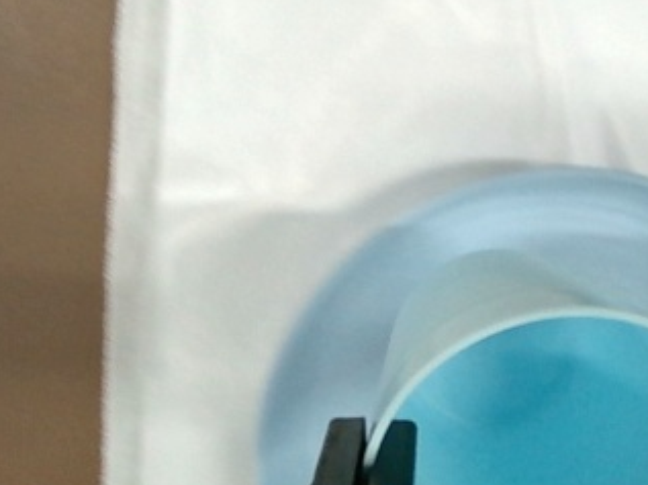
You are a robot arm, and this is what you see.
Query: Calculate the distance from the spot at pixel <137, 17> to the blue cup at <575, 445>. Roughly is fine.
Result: Roughly 7 in in a straight line.
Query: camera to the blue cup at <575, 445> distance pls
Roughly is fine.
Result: 9 in, roughly.
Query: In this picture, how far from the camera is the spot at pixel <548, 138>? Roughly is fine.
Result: Roughly 10 in from the viewpoint.
